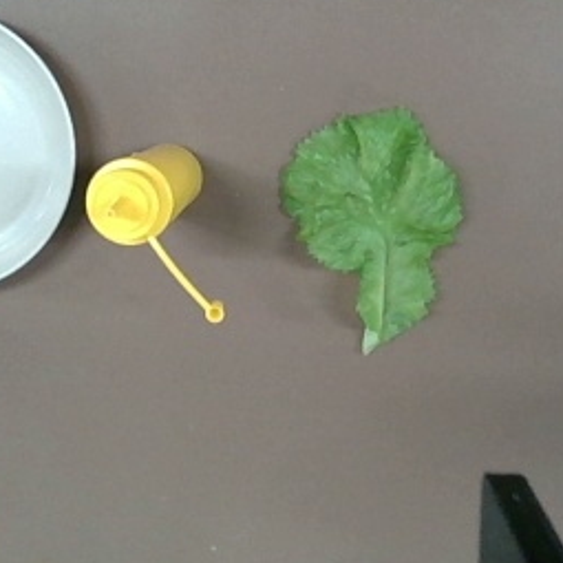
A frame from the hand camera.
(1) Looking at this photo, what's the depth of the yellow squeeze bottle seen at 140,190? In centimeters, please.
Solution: 45.2 centimeters
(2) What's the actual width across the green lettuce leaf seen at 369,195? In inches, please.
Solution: 4.4 inches
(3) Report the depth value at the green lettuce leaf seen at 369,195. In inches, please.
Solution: 23.1 inches
